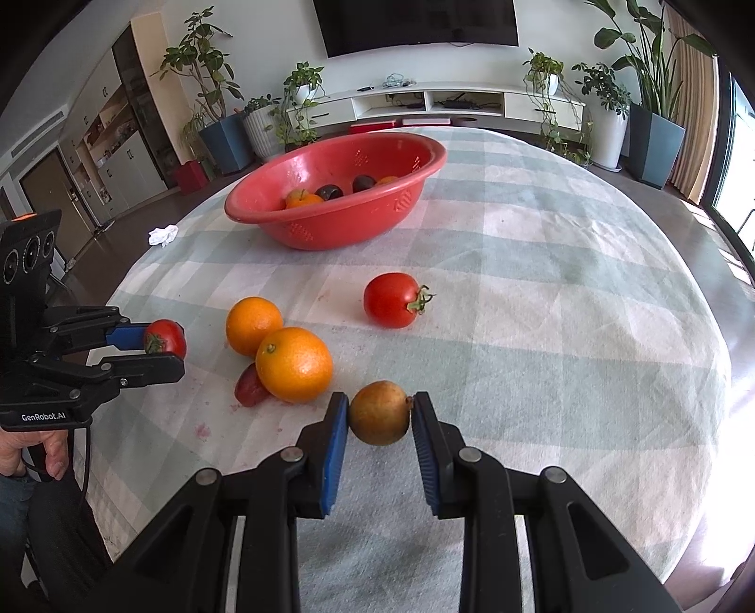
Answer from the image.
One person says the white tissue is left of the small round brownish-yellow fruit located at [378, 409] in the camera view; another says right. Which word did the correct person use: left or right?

left

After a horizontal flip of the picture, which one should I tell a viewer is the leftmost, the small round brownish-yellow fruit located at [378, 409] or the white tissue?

the small round brownish-yellow fruit

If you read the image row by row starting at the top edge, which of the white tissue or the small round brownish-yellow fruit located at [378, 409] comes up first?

the white tissue

